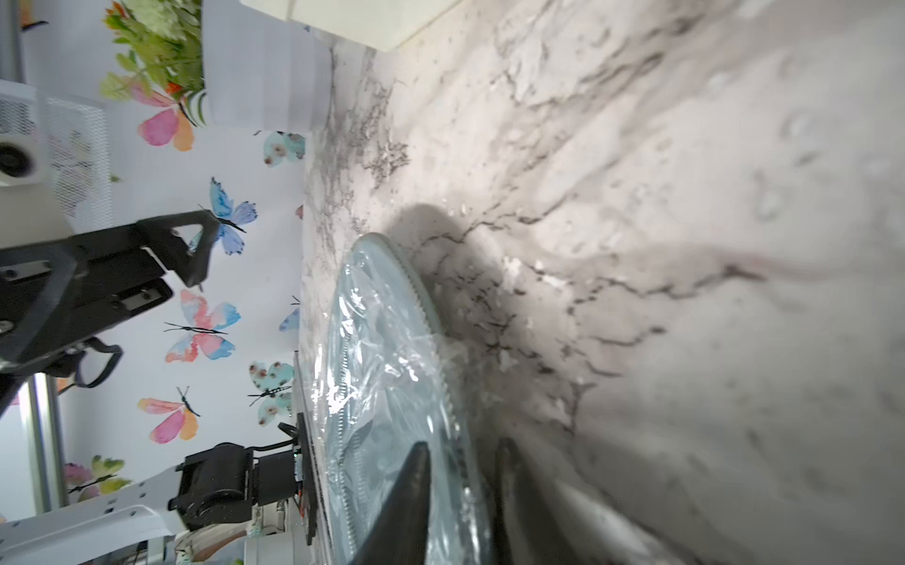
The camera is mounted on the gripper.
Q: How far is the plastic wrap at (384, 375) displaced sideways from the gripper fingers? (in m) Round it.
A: Left 0.03 m.
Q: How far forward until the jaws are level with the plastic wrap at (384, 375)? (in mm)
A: 49 mm.
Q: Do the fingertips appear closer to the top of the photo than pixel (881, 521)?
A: Yes.
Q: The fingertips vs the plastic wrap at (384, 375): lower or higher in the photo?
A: Lower.
